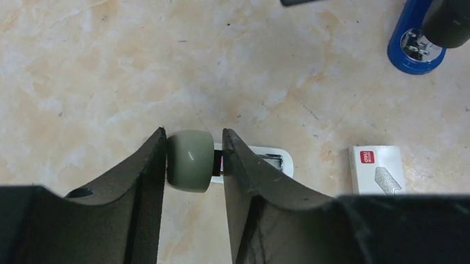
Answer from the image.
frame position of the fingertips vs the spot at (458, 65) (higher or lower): lower
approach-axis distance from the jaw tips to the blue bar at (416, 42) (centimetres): 9.7
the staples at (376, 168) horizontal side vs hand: right
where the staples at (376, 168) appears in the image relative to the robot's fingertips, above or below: below
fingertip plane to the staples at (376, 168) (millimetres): 13
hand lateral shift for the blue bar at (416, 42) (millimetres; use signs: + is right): +169
